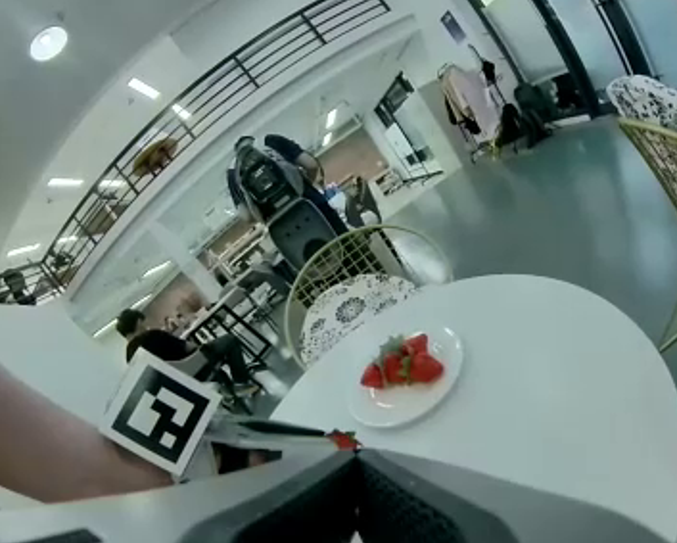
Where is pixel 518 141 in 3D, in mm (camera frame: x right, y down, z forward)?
(2296, -1771, 3286)

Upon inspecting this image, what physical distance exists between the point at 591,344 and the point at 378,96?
6.846 metres

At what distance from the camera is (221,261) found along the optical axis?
474.7 centimetres

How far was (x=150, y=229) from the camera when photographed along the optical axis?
4338 millimetres

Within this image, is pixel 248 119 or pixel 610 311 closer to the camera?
pixel 610 311

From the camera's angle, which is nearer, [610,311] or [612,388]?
[612,388]

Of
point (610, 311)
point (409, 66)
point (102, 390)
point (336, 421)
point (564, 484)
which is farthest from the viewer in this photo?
point (409, 66)

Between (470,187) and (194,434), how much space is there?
4.023 metres

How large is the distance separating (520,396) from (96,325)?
22.416ft

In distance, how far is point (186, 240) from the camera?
466.5cm

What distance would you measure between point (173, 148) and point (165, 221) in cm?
122.5

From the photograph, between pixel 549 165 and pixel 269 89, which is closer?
pixel 549 165

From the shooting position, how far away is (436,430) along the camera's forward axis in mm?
227

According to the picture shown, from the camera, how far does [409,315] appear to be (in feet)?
1.399

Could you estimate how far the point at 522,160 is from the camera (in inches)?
120.15

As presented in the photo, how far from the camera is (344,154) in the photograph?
6.011 meters

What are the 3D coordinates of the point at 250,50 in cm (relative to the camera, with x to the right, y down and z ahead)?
(-144.7, -356.6, 413.0)

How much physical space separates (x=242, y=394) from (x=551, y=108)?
4.808 meters

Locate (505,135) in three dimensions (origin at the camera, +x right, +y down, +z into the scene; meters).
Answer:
(2.120, -1.837, 3.325)

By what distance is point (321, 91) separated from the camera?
4.490 metres

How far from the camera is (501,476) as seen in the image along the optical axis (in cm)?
15.6

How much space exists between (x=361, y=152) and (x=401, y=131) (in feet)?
3.136

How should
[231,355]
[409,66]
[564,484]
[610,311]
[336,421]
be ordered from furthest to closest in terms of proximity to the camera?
[409,66], [231,355], [336,421], [610,311], [564,484]
